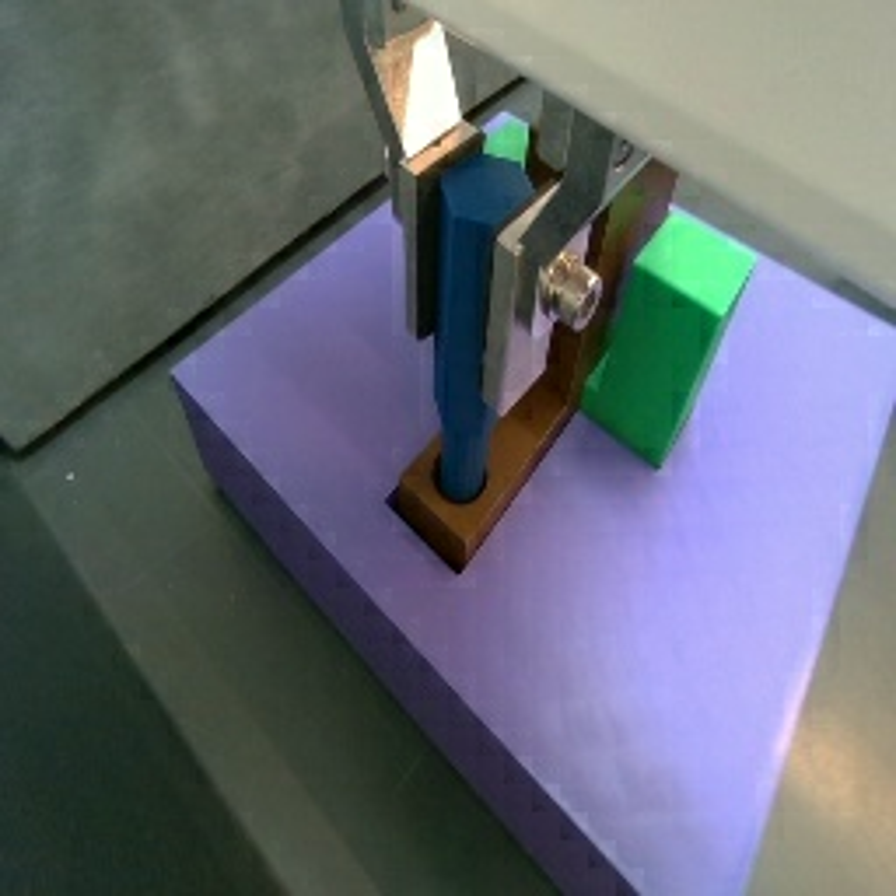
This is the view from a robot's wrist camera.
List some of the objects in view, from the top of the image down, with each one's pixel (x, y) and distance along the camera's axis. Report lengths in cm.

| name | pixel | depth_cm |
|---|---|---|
| green block | [509, 141] | 20.6 |
| green block | [680, 295] | 16.8 |
| brown bracket | [523, 439] | 19.5 |
| purple block | [621, 670] | 16.6 |

